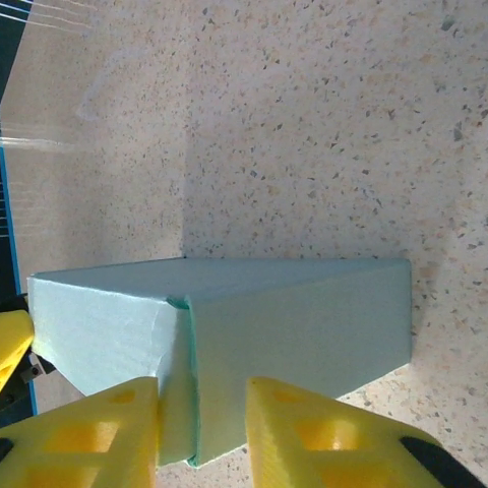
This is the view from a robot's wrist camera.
1. What is the current distance between the fingertips and the pale mint-blue cardboard box at (321, 325) in mm? Return JSON.
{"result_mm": 48}
